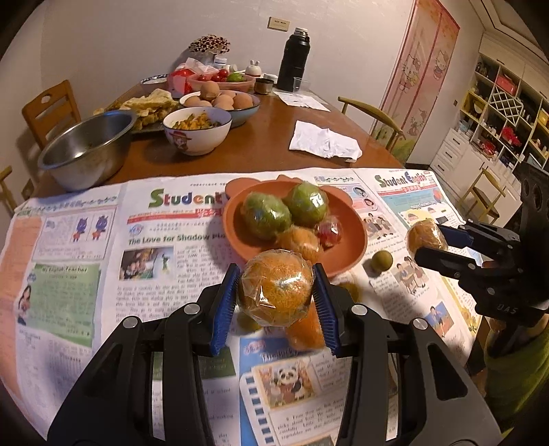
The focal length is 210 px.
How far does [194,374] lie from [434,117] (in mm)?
2776

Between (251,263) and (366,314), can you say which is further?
(251,263)

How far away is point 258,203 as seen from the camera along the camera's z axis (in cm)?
20.7

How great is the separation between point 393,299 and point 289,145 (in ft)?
1.06

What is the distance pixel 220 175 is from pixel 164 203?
3.40 inches

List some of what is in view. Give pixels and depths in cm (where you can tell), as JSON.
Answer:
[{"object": "black thermos", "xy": [293, 60], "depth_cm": 66.4}, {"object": "orange plate", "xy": [357, 245], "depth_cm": 21.7}, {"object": "steel bowl", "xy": [88, 149]}, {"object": "crumpled tissue", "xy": [324, 144], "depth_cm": 42.1}, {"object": "white bowl", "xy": [196, 132], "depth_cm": 26.5}]

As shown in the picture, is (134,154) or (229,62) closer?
(134,154)

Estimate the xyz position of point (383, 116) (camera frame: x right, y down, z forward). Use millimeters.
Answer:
(654, -614, 1034)

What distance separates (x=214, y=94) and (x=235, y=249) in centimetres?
38.0

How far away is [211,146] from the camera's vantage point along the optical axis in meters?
0.31

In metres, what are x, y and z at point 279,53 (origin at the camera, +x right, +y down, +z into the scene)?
(0.032, -0.923, 0.915)

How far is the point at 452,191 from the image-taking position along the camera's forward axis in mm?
2166

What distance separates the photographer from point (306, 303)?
98mm

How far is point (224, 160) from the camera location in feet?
1.05

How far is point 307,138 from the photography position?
0.43m

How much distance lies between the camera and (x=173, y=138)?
0.898 feet

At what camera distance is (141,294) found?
15.4 cm

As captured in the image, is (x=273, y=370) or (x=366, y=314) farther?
(x=273, y=370)
